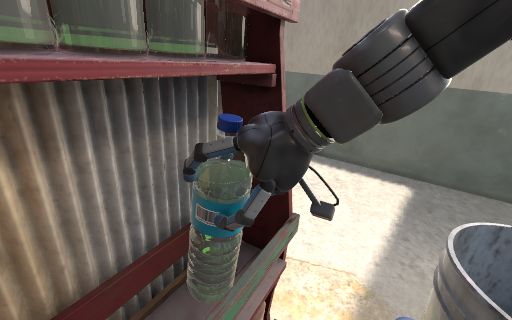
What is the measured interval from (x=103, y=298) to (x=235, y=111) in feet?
1.288

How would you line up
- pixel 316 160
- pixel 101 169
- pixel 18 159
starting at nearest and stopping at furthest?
pixel 18 159 < pixel 101 169 < pixel 316 160

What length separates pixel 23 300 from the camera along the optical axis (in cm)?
34.7

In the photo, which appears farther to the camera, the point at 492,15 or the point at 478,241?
the point at 478,241

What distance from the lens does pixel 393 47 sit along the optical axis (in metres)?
0.189

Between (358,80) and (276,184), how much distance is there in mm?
140

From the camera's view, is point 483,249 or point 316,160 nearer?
point 483,249

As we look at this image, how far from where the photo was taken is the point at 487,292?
496mm

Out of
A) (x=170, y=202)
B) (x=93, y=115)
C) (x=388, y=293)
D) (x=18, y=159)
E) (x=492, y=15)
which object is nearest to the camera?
(x=492, y=15)

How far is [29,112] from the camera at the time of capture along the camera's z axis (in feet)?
0.993

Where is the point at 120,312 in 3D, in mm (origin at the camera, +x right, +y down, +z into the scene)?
(-262, 295, 484)

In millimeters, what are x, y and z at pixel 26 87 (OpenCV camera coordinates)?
(-269, -85, 294)

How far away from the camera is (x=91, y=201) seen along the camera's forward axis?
1.267ft

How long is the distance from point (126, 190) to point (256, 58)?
13.35 inches

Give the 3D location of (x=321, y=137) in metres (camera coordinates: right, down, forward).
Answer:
(0.066, -0.023, 0.250)

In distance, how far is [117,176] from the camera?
0.414 metres

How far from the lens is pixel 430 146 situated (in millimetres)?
1968

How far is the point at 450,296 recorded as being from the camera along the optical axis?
13.95 inches

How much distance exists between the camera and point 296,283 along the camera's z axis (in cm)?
104.2

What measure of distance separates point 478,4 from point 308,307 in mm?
1022

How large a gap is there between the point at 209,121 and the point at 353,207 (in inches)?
52.53

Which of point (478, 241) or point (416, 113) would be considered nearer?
point (478, 241)

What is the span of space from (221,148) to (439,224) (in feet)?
5.662
